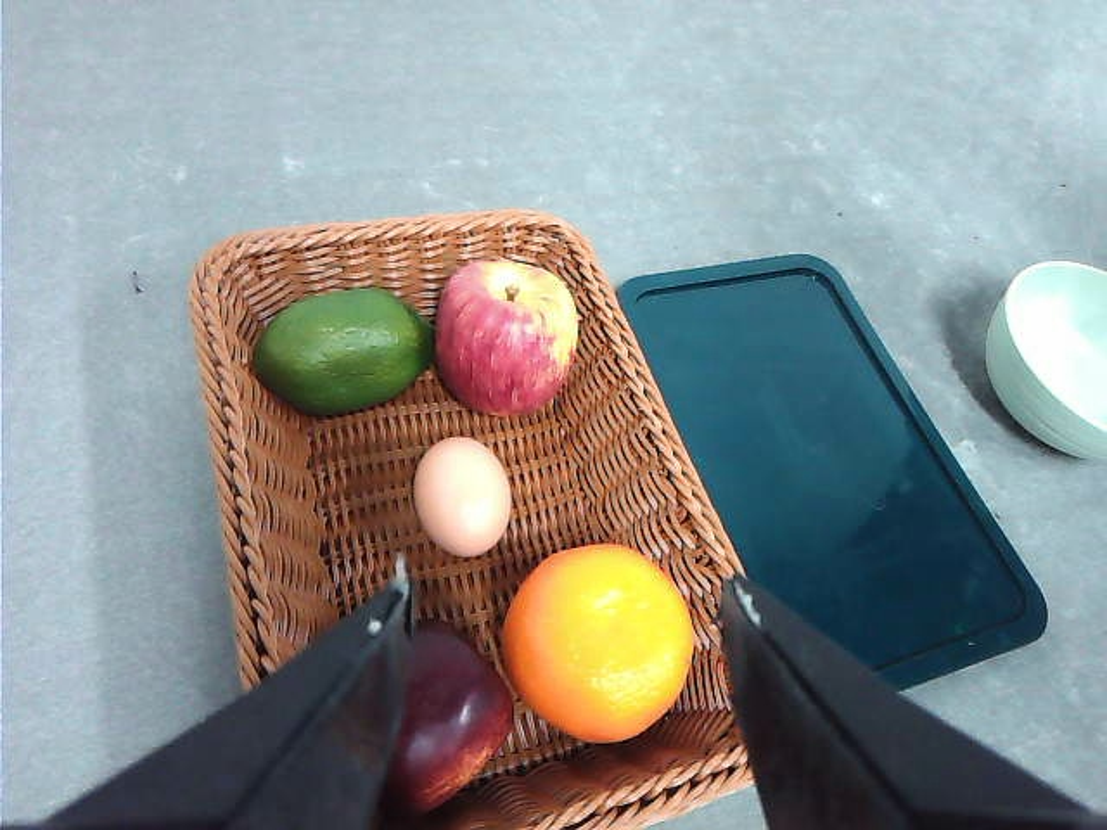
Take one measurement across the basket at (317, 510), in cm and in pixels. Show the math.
Real span ≈ 19.7 cm
Edges: (228, 558), (704, 494)
Apparent span = √((704 − 228)² + (558 − 494)²) = 480 px
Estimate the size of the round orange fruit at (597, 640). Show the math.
Real span ≈ 7.4 cm
Edges: (531, 574), (666, 709)
Apparent span = √((666 − 531)² + (709 − 574)²) = 191 px
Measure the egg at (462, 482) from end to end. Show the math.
Real span ≈ 5.4 cm
Edges: (462, 438), (462, 555)
Apparent span = 555 − 438 = 117 px
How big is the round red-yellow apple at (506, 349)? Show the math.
Real span ≈ 7.4 cm
Edges: (506, 261), (506, 414)
Apparent span = 414 − 261 = 153 px
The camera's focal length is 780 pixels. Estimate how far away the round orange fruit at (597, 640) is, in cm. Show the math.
Depth = focal length × real span ÷ apparent span = 780 × 7.4 ÷ 191 = 30.2 cm
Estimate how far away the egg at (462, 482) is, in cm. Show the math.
Depth = focal length × real span ÷ apparent span = 780 × 5.4 ÷ 117 = 36.0 cm
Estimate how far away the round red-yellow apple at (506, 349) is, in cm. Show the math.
Depth = focal length × real span ÷ apparent span = 780 × 7.4 ÷ 153 = 37.7 cm
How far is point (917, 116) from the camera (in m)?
0.663
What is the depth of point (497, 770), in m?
0.325
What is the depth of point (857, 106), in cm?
65.5
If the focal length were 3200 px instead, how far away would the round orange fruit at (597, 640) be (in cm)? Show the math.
Depth = focal length × real span ÷ apparent span = 3200 × 7.4 ÷ 191 = 124.0 cm
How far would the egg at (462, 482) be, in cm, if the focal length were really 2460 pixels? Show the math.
Depth = focal length × real span ÷ apparent span = 2460 × 5.4 ÷ 117 = 113.5 cm
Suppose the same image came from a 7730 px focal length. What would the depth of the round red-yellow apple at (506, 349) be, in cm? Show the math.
Depth = focal length × real span ÷ apparent span = 7730 × 7.4 ÷ 153 = 373.9 cm
